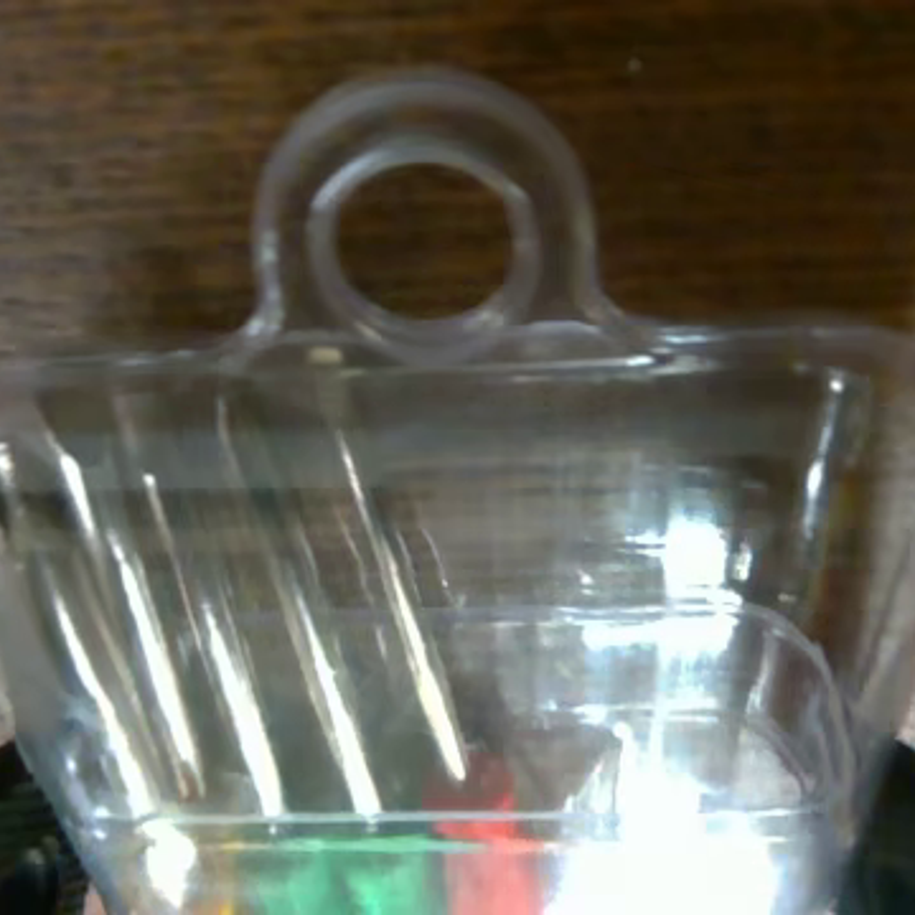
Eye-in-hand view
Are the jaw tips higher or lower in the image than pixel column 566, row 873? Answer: In the image, the jaw tips appear higher than pixel column 566, row 873.
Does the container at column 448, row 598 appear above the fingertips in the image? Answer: Yes.
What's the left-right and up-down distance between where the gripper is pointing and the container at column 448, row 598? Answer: Jog 0.0 centimetres to the left and 2.7 centimetres up.
